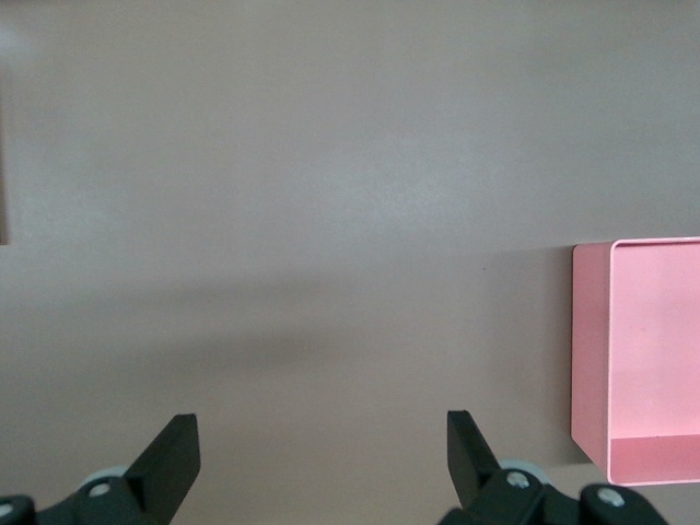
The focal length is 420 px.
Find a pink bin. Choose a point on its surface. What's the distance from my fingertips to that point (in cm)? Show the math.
Where the fingertips would meet: pixel (324, 418), depth ≈ 16.4 cm
Pink bin: pixel (636, 360), depth ≈ 63.3 cm
Ahead = object depth − fingertip depth = 63.3 − 16.4 = 46.9 cm
Right of the fingertips ≈ 43.9 cm
Down from the fingertips ≈ 8.5 cm
Straight-line distance = √(ahead² + right² + down²) = √(46.9² + 43.9² + 8.5²) = 64.8 cm
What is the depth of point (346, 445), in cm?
62.7
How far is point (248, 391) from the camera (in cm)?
61.5
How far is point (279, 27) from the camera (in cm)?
57.8
